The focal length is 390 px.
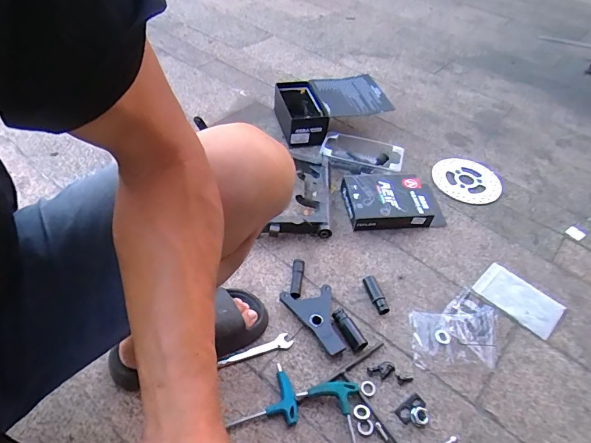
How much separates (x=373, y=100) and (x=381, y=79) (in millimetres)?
276

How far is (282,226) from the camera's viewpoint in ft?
2.668

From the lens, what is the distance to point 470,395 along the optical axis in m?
0.637

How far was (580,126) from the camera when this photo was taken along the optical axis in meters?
1.239

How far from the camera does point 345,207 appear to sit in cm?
89.4

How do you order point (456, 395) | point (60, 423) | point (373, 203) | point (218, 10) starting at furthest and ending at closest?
point (218, 10) > point (373, 203) > point (456, 395) > point (60, 423)

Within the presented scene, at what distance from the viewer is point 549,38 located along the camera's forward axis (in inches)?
68.35

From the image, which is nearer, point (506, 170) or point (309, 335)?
point (309, 335)

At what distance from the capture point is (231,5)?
5.109 ft

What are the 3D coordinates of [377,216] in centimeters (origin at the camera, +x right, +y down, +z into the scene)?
(18.0, -1.1, 85.1)

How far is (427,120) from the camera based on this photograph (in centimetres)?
115.2

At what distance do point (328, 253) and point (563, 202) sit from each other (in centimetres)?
62.9

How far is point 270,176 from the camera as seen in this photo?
1.232 ft

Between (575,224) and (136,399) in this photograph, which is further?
(575,224)

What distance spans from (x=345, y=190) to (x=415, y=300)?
30.2cm

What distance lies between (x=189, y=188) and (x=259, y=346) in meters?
0.444

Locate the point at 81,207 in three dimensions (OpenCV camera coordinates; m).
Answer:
(-0.201, -0.013, 0.364)

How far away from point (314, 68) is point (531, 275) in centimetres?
91.1

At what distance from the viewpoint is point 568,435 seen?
0.606 meters

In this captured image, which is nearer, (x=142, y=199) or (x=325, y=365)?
(x=142, y=199)

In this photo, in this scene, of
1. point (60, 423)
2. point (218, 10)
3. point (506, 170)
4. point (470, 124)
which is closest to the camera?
point (60, 423)

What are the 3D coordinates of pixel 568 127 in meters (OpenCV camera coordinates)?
(0.868, -0.299, 1.237)

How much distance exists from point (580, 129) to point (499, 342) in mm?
910
